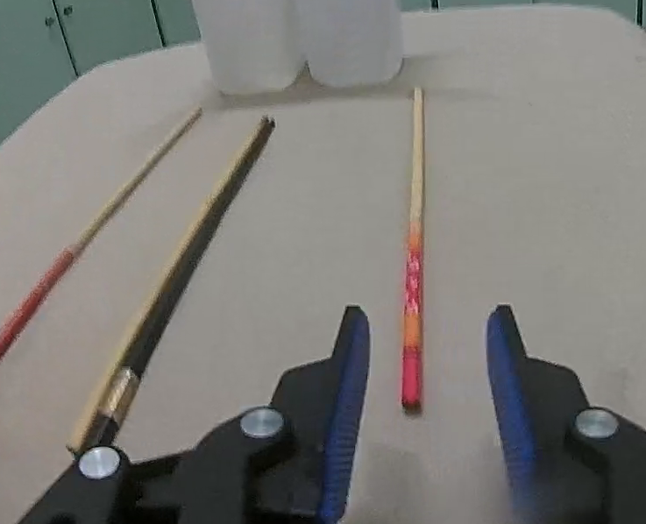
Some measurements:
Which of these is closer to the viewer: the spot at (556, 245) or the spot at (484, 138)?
the spot at (556, 245)
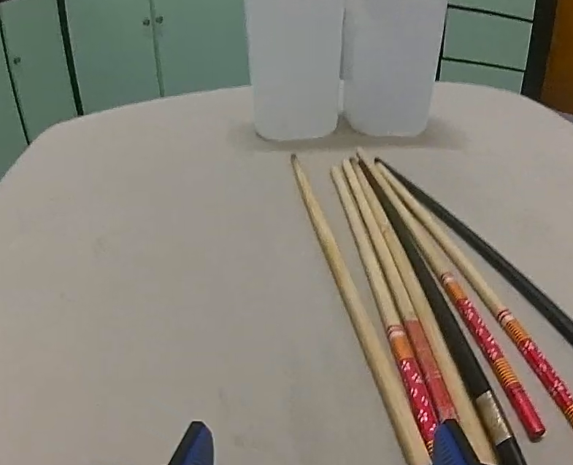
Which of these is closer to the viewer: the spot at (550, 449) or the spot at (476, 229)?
the spot at (550, 449)
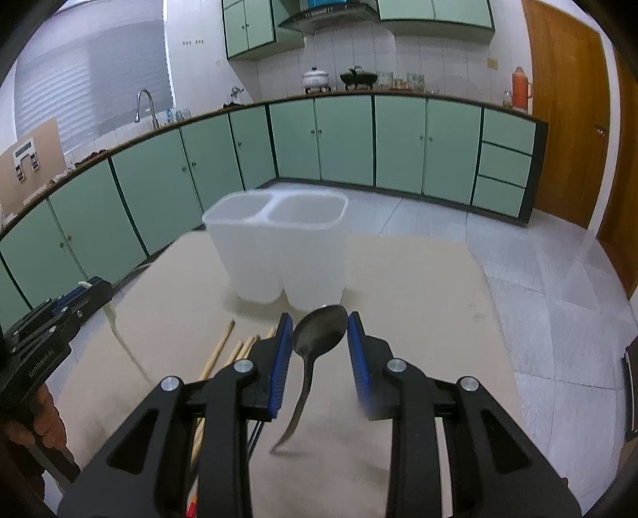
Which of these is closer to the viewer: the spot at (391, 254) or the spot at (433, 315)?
the spot at (433, 315)
